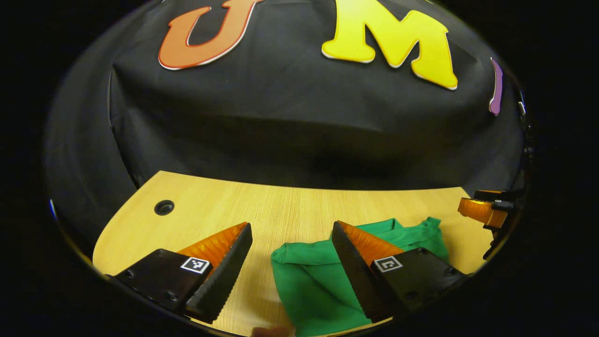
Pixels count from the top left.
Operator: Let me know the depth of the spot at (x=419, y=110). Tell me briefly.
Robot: About 31.1 centimeters.
